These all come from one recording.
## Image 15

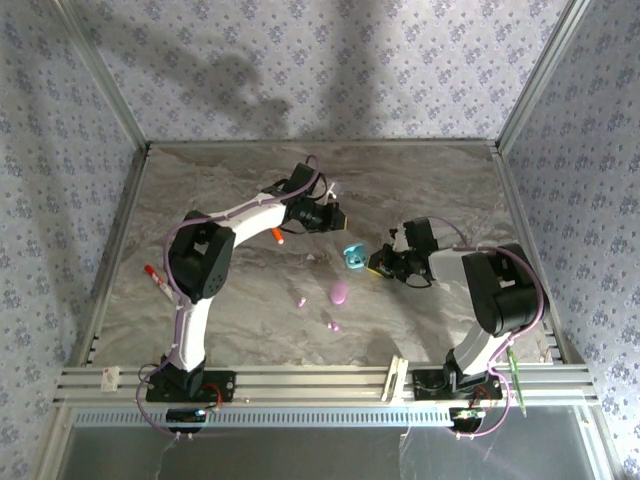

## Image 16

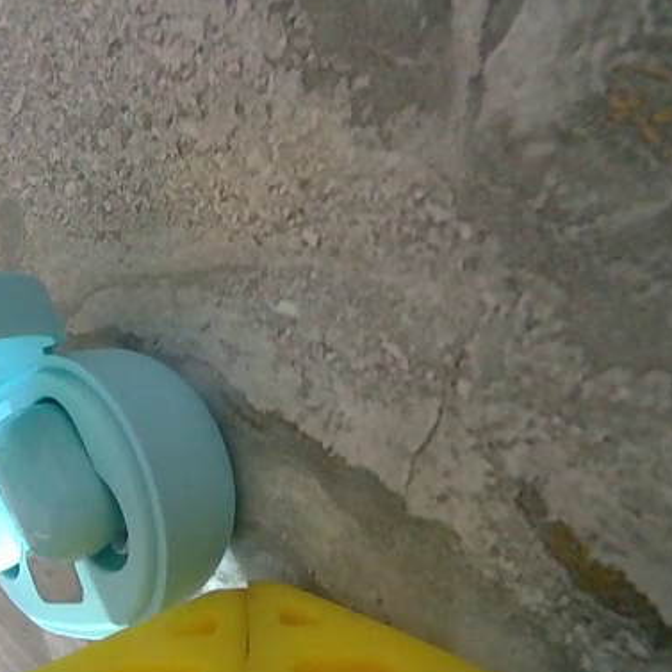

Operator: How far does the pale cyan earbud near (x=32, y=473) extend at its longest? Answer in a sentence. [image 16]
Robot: It's about 2.0 centimeters long.
